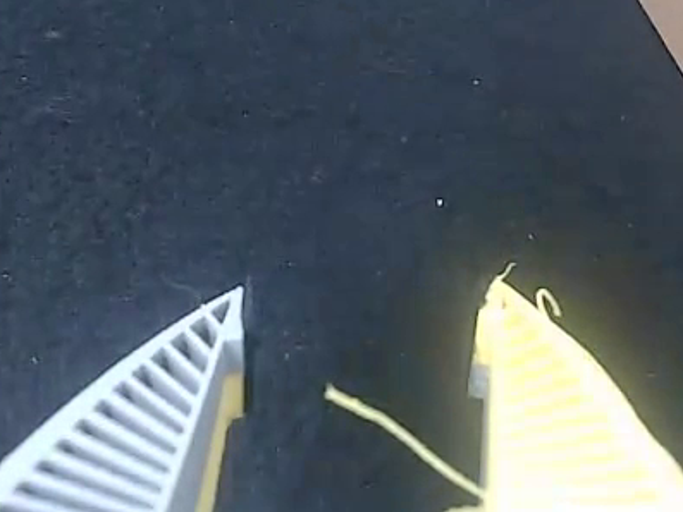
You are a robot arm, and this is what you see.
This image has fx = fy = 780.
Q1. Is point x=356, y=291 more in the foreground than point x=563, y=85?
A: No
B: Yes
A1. B

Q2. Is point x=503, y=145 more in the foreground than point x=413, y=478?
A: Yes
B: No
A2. B

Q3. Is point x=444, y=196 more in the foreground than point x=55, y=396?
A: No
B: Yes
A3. A

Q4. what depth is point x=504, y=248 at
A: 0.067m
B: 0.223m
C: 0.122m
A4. B

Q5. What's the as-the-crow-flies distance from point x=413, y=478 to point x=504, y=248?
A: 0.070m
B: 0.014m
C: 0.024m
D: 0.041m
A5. A

